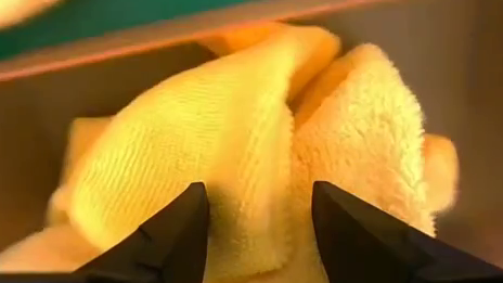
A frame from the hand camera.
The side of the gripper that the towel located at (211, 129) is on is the left.
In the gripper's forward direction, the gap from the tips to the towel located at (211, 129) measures 1 centimeter.
